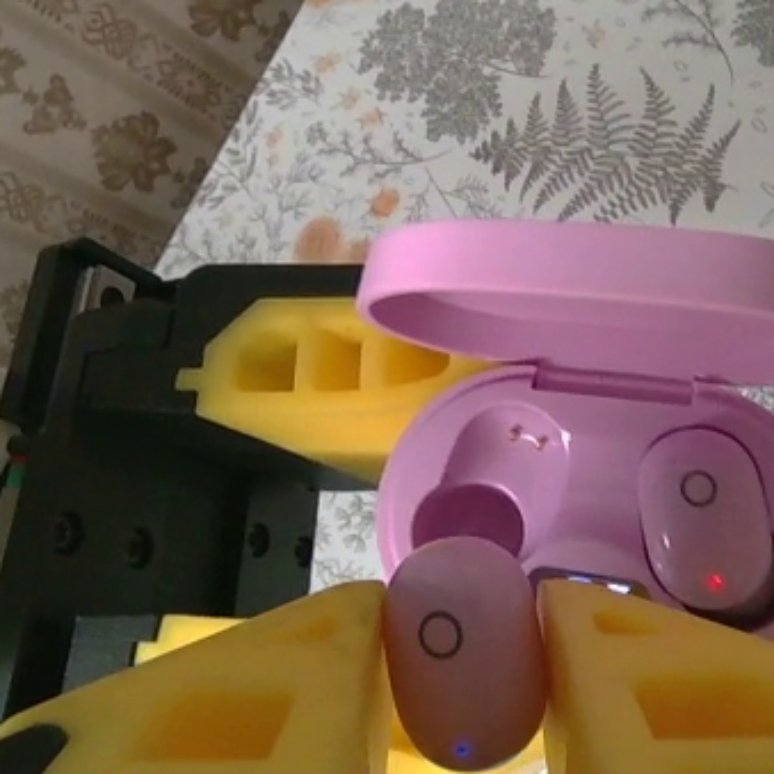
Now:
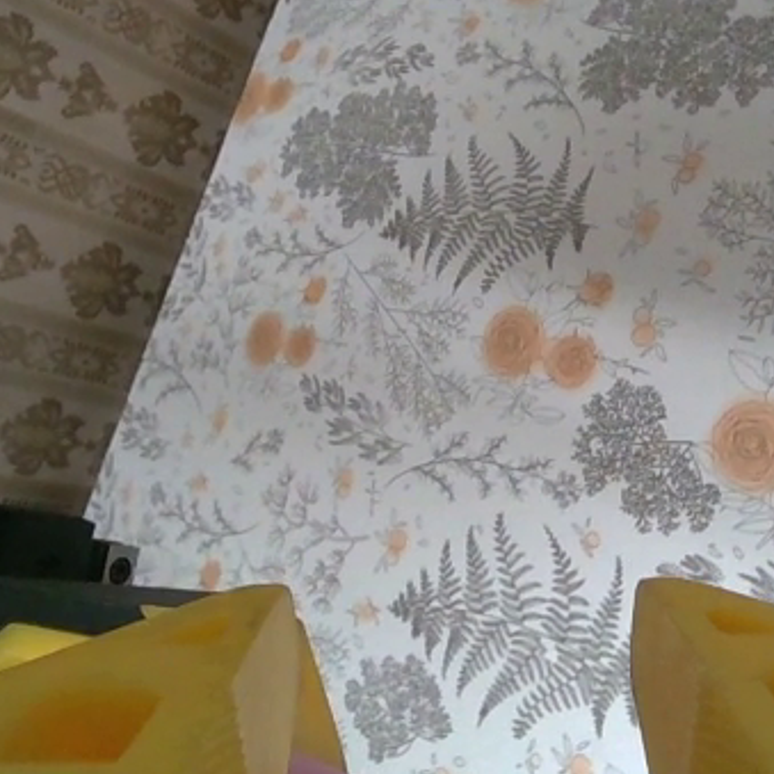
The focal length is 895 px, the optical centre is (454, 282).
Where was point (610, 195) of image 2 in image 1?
[756, 156]
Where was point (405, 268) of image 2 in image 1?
[496, 196]
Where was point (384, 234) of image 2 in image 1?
[476, 154]
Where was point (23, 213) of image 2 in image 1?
[62, 63]
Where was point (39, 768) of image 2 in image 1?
on the gripper
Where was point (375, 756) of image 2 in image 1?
hidden
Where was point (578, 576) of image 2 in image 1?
hidden
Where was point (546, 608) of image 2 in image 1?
hidden
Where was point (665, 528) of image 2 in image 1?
out of view
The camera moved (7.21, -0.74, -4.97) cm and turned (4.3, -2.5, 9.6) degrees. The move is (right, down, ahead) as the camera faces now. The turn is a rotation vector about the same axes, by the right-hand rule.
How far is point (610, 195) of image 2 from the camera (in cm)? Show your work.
Match in image 1: (756, 156)
Lens distortion: small
With the camera's turn undone = (756, 156) rotated by (-4.3, 2.5, -9.6) degrees = (777, 170)
Parallax in x = 777 − 610 = 167 px
Pixels from centre = 777 − 454 = 323 px
Depth = (focal length × move right − pixels from centre × move ahead) ÷ parallax = (895 × 7.21 − 323 × (-4.97)) ÷ 167 = (6452.95 − (-1605.31)) ÷ 167 = 8058.26 ÷ 167 = 48.3 cm
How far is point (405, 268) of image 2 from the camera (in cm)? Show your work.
Match in image 1: (496, 196)
Lens distortion: small
With the camera's turn undone = (496, 196) rotated by (-4.3, 2.5, -9.6) degrees = (525, 254)
Parallax in x = 525 − 405 = 120 px
Pixels from centre = 525 − 454 = 71 px
Depth = (focal length × move right − pixels from centre × move ahead) ÷ parallax = (895 × 7.21 − 71 × (-4.97)) ÷ 120 = (6452.95 − (-352.87)) ÷ 120 = 6805.82 ÷ 120 = 56.7 cm
